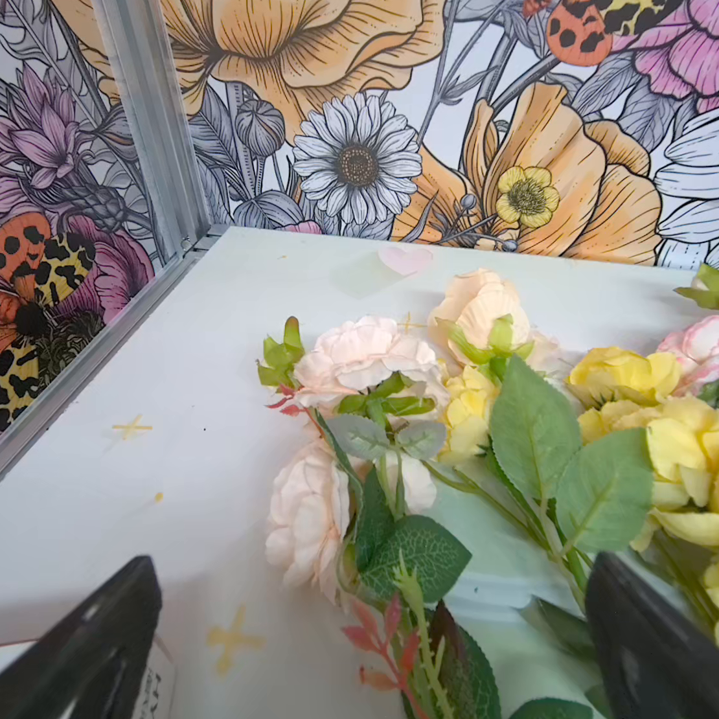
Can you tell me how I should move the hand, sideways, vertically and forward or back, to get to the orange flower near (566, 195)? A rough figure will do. 0.17 m to the right, 0.02 m up and 0.35 m forward
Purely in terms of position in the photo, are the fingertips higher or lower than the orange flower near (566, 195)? lower
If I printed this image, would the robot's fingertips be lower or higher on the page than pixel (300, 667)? higher
